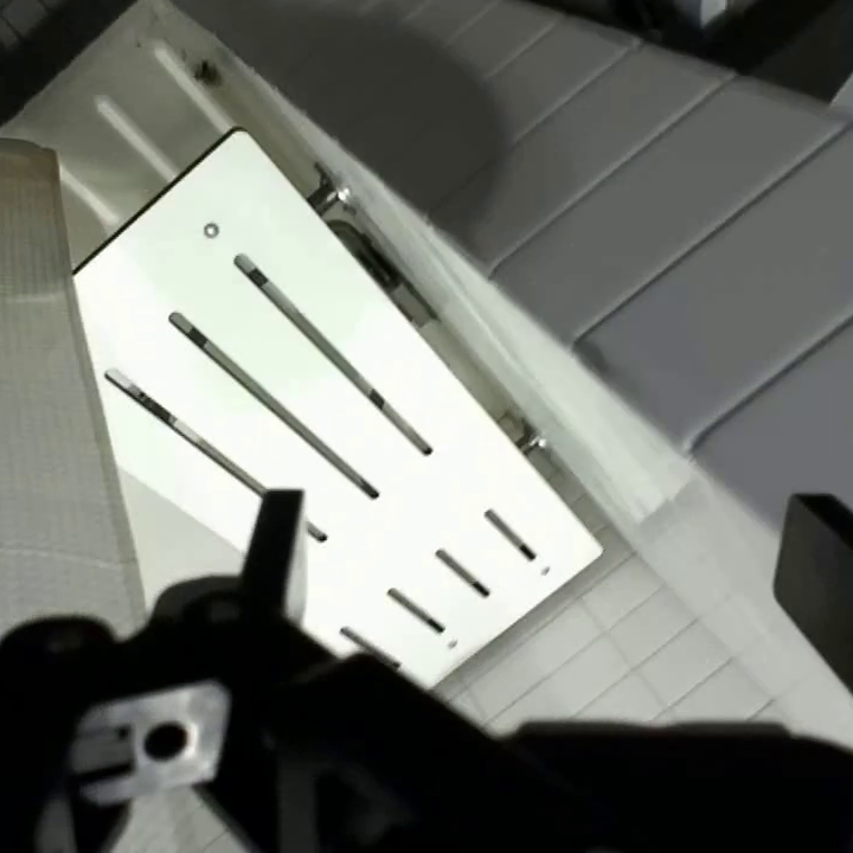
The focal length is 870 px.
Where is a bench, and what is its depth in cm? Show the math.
Pixel: (337, 408)
Opposite edges: (204, 524), (422, 336)
Size in pixels = √((422 − 204)² + (524 − 336)²) = 288 px
Actual size ≈ 34.5 cm
Distance from the camera = focal length × actual size / size in pixels = 870 × 34.5 / 288 = 104.2 cm
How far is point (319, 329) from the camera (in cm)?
96.0
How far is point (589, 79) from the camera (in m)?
0.47
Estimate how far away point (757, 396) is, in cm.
30.3
